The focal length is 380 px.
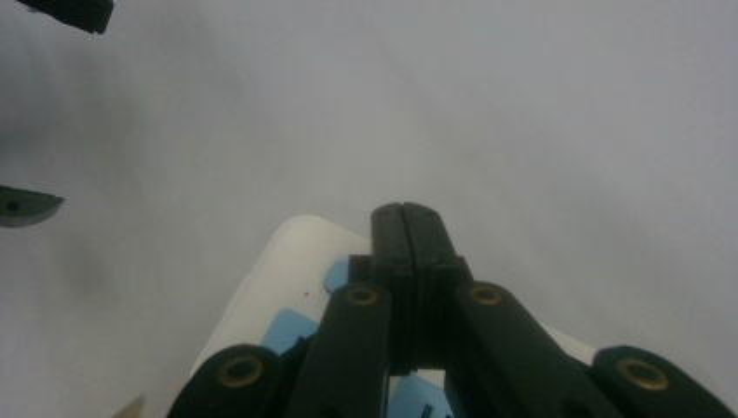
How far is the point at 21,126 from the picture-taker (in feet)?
0.577

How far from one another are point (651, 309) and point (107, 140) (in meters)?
0.246

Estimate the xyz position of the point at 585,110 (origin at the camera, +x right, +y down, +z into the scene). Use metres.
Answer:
(0.105, -0.047, 0.181)

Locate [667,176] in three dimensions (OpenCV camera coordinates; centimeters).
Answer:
(13.5, -1.4, 16.9)

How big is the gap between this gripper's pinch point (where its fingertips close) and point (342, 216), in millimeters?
53

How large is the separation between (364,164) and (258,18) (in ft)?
0.339

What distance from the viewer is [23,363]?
0.140 meters

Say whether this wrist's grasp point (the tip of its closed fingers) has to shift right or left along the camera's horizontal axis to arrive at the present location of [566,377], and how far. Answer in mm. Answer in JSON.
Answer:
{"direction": "right", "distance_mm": 18}

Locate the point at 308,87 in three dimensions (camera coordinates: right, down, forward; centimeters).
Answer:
(-2.9, -5.9, 18.5)

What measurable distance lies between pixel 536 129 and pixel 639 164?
4.8cm

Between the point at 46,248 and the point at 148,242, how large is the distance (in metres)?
0.042

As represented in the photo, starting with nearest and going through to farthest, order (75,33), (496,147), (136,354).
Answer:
(136,354), (496,147), (75,33)

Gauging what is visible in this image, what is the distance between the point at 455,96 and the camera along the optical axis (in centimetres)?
18.3

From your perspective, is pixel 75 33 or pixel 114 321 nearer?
pixel 114 321

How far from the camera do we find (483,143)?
175 mm

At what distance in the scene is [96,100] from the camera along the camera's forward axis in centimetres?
18.1

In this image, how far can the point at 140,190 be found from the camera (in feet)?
0.543

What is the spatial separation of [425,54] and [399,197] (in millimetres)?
80

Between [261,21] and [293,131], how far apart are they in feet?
0.230

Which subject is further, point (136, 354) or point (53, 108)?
point (53, 108)

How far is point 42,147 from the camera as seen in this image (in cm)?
17.2

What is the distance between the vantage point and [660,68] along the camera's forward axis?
0.623 feet

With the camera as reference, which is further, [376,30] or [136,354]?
[376,30]

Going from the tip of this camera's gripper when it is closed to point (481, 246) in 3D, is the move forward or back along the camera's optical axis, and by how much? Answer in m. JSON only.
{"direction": "forward", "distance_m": 0.045}

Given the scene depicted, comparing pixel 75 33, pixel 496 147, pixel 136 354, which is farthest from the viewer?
pixel 75 33

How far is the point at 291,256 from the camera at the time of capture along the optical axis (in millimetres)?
126

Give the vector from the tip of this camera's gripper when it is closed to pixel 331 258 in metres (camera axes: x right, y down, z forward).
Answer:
(-0.021, 0.010, 0.013)
